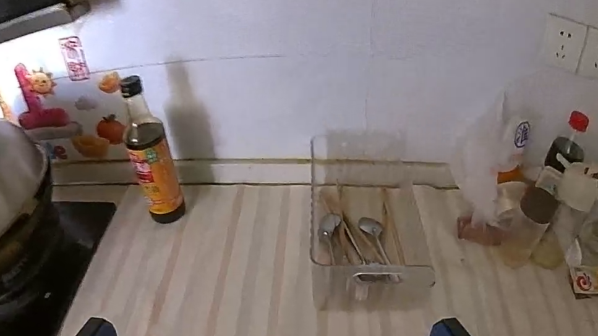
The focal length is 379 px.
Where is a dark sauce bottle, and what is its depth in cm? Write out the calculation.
Location: (152, 168)
Opposite edges: (128, 155), (169, 144)
Apparent size = sqrt((169 - 128)^2 + (155 - 144)^2) = 42 px
Actual size ≈ 6.1 cm
Depth = focal length * actual size / apparent size = 379 * 6.1 / 42 = 55.0 cm
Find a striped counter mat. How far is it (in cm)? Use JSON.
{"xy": [219, 285], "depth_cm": 51.1}
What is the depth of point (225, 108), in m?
0.58
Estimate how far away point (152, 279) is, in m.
0.52
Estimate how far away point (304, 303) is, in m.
0.48
